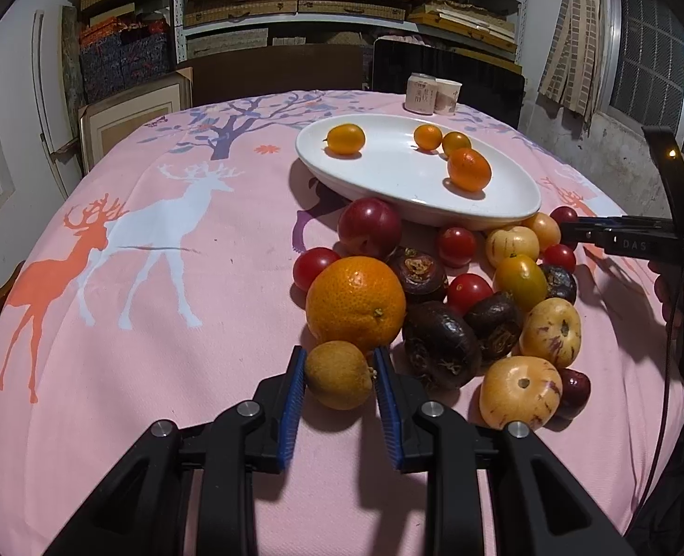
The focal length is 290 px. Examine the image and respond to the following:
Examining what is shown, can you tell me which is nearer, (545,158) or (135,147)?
(135,147)

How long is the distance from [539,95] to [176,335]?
2.029 m

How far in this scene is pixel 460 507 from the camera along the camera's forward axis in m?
0.041

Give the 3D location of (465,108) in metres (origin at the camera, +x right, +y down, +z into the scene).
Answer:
(0.331, -0.453, 0.621)

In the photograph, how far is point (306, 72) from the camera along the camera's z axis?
110.4 cm

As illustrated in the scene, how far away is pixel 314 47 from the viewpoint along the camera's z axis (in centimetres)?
103.3

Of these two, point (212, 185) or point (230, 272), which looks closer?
point (230, 272)

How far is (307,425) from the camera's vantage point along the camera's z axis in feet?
0.371

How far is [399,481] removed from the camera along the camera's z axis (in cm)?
9.6

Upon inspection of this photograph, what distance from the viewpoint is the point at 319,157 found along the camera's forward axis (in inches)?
10.58

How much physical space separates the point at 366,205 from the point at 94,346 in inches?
7.55

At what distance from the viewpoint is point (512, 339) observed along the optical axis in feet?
0.419

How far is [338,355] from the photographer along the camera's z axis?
0.106m

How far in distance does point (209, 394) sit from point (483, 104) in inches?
71.72

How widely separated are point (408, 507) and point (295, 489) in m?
0.047

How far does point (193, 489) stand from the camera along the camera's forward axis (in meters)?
0.083

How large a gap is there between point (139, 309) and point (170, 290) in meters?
0.025

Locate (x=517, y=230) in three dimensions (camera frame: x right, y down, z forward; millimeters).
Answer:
(128, -35, 179)

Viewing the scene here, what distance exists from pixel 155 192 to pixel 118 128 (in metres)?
1.277

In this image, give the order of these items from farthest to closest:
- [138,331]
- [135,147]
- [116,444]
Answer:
[135,147] > [138,331] > [116,444]

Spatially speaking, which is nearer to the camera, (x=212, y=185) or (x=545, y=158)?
(x=212, y=185)

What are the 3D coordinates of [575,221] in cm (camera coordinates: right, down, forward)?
(21.8, -5.4, 19.9)

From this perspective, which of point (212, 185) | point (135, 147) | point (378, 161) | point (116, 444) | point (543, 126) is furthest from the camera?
point (543, 126)
